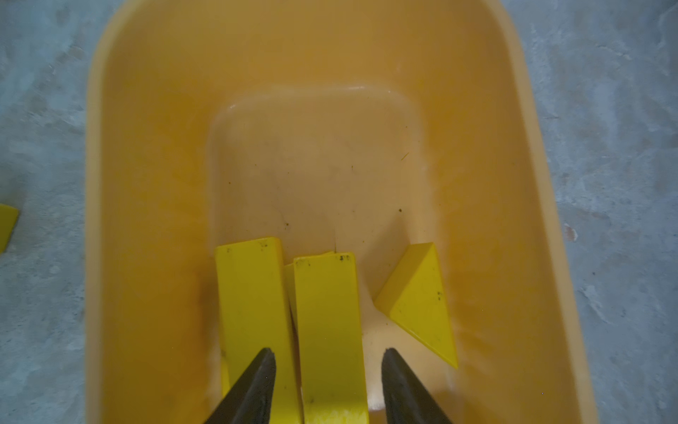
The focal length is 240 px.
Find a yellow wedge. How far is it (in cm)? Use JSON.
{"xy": [417, 308], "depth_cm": 11.4}
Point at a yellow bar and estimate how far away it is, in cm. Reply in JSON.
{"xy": [327, 311], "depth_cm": 10.0}
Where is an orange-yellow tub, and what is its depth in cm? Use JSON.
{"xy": [110, 184], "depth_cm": 8.6}
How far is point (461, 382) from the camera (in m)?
0.13
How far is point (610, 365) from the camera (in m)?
0.13
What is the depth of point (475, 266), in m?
0.12
